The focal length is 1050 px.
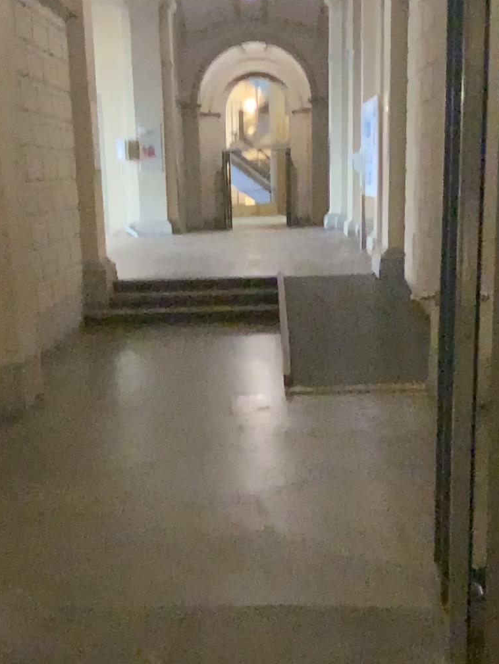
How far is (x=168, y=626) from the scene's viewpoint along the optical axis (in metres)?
3.39

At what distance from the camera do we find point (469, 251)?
10.2 feet

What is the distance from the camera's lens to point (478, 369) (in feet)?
9.75

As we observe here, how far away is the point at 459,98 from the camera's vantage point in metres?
2.93

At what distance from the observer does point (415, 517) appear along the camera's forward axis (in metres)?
4.50

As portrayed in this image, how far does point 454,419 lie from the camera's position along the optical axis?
3.30 m

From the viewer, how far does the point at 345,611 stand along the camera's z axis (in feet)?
11.5
